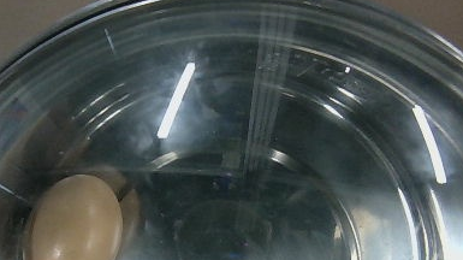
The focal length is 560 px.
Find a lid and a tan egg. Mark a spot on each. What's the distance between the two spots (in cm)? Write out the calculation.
Lid: pixel (355, 184), depth ~ 26.7 cm
Tan egg: pixel (75, 223), depth ~ 24.7 cm
Offset across the image ~ 13.1 cm
Depth offset = 26.7 - 24.7 = 2.0 cm
Distance = sqrt(offset across the image**2 + depth offset**2) = sqrt(13.1**2 + 2.0**2) = 13.3 cm
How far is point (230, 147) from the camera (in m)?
0.271
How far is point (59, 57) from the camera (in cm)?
18.5
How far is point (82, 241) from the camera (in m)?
0.249
